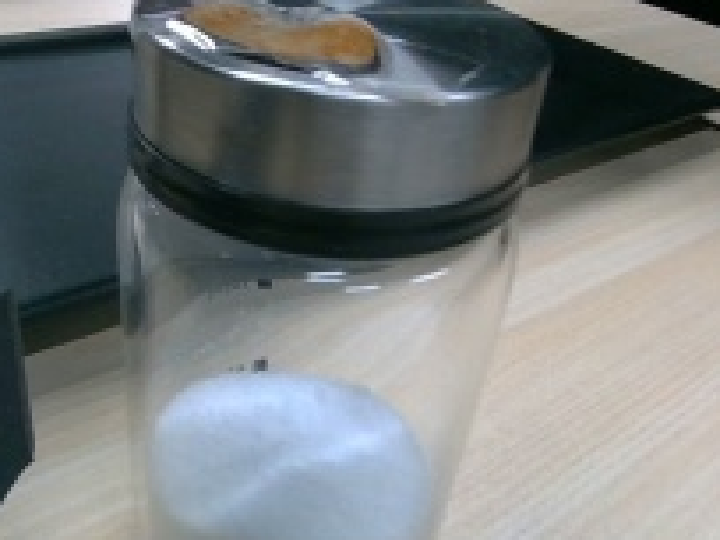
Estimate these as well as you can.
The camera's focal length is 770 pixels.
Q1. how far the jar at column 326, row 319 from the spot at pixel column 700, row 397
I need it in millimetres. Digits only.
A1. 157

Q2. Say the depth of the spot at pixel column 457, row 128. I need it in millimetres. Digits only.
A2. 84

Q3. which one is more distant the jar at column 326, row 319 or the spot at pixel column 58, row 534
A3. spot at pixel column 58, row 534

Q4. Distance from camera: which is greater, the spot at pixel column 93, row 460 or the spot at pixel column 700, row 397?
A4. spot at pixel column 700, row 397

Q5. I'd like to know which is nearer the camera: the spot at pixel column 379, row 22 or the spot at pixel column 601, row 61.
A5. spot at pixel column 379, row 22

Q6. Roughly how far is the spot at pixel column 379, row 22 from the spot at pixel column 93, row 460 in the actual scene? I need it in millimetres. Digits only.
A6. 117

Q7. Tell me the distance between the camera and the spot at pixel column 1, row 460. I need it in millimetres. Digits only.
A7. 83

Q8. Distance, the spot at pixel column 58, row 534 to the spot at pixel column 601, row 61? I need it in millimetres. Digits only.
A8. 381

